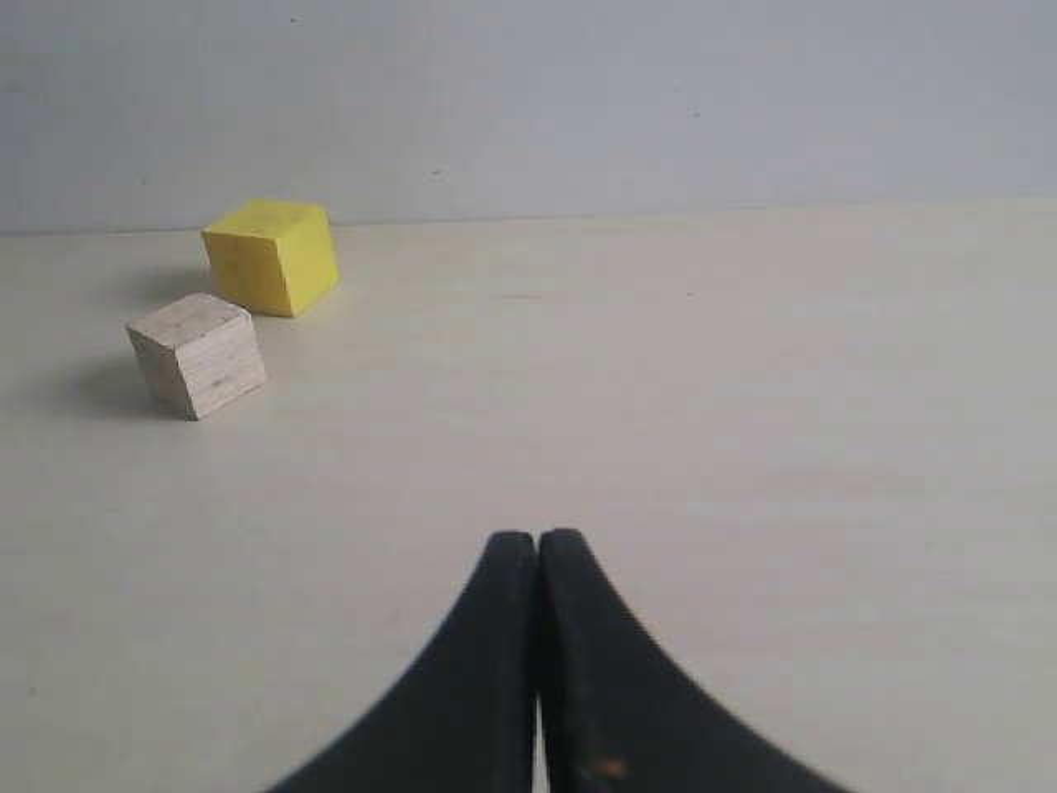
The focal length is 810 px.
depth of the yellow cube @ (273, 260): 54.7 centimeters
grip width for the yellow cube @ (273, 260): 8.3 centimeters
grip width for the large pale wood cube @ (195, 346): 6.9 centimeters
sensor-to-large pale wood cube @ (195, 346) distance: 45.6 centimeters
